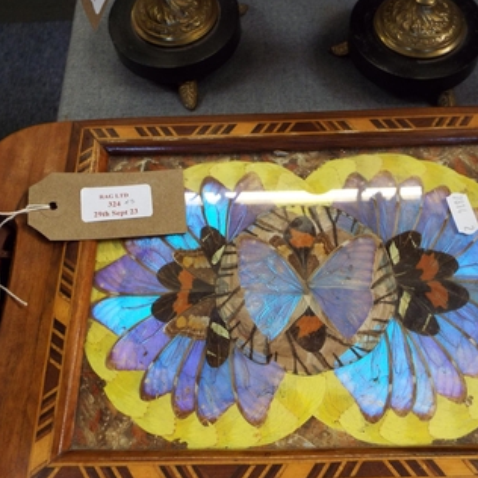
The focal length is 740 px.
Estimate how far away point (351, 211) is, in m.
0.56
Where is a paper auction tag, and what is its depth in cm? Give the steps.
Pixel: (109, 204)
Edge pixels: (29, 212), (185, 203)
Size in the image = √((185 − 29)² + (212 − 203)²) = 156 px
Physical size ≈ 11.5 cm
Depth = focal length × physical size ÷ size in the image = 740 × 11.5 ÷ 156 = 54.6 cm
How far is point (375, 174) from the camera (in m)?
0.57
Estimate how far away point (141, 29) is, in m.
0.71
